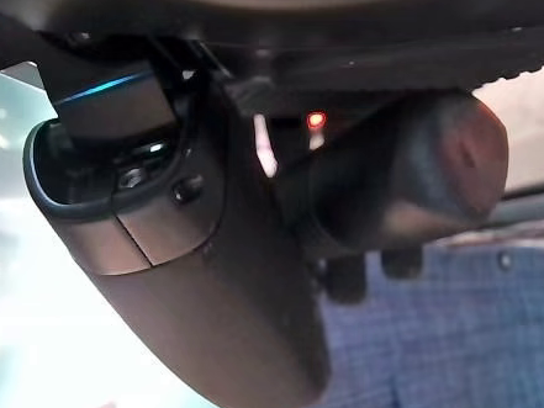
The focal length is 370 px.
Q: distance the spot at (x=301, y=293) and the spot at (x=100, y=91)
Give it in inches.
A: approx. 2 inches
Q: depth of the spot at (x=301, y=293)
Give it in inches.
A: approx. 3 inches
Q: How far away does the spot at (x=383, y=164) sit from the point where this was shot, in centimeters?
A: approx. 8 centimeters
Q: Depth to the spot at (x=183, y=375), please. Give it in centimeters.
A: approx. 8 centimeters
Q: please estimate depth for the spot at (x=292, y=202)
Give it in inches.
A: approx. 4 inches
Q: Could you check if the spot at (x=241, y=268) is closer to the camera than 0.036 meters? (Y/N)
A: N
